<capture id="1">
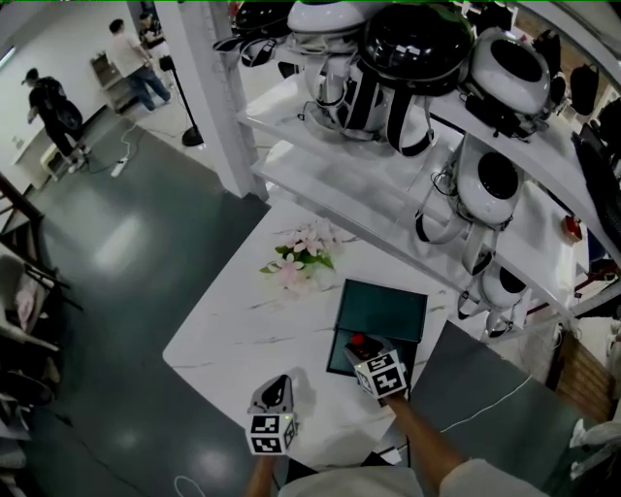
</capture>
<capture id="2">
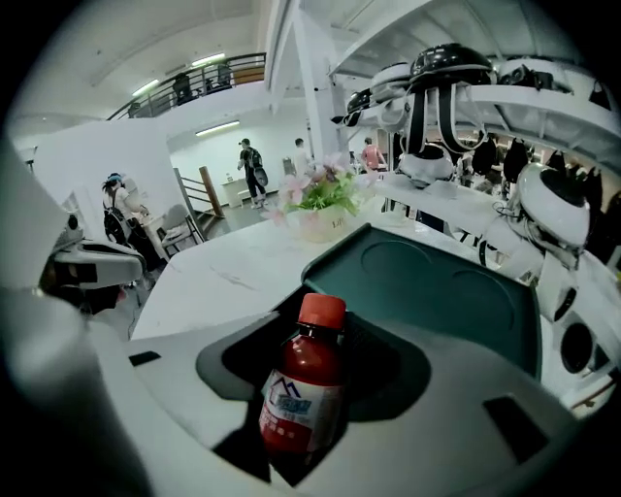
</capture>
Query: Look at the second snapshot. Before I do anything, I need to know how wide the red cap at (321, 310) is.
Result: 0.8 in
